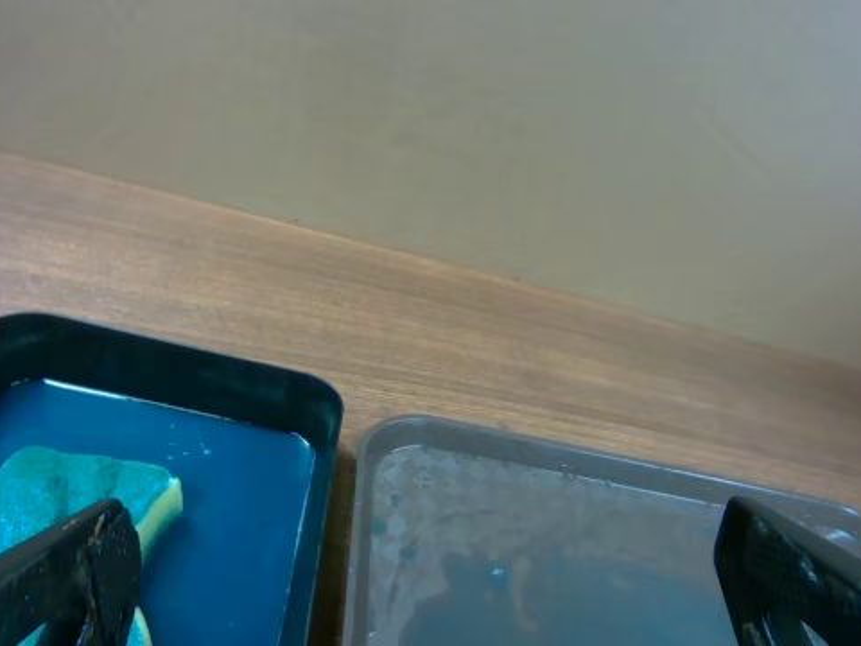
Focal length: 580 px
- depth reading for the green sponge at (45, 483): 23.3 cm
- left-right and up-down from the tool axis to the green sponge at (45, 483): left: 15.4 cm, down: 8.8 cm
